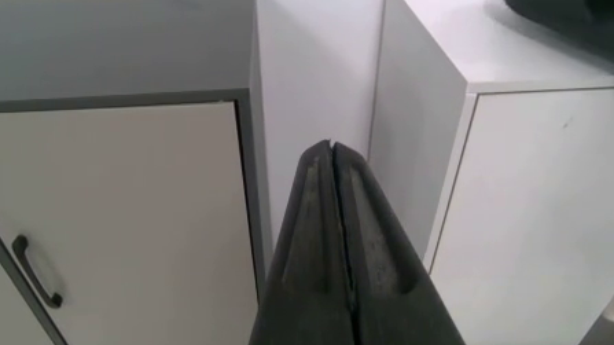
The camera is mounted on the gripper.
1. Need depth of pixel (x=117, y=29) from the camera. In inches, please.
16.1 in
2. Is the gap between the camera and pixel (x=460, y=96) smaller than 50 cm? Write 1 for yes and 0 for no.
1
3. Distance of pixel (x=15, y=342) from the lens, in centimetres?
49.8 cm
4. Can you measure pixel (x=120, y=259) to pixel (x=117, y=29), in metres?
0.209 m
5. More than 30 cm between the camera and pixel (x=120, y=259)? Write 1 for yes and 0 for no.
1
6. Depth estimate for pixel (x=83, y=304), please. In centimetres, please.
45.6 cm
